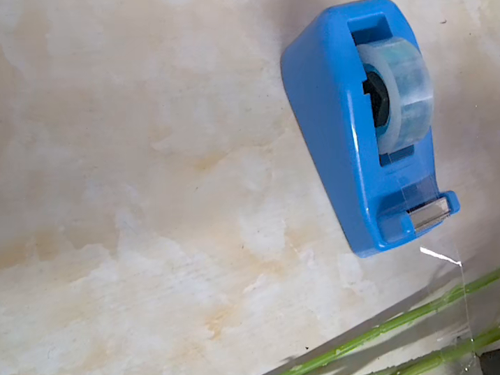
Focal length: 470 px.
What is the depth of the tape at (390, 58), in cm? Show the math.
Actual size ~ 2.4 cm
Edges: (380, 97), (432, 87)
Apparent size = sqrt((432 - 380)**2 + (97 - 87)**2) = 53 px
Distance from the camera = focal length * actual size / apparent size = 470 * 2.4 / 53 = 21.3 cm
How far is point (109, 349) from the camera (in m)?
0.20
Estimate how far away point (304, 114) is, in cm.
24.8
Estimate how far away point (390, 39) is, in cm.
22.1
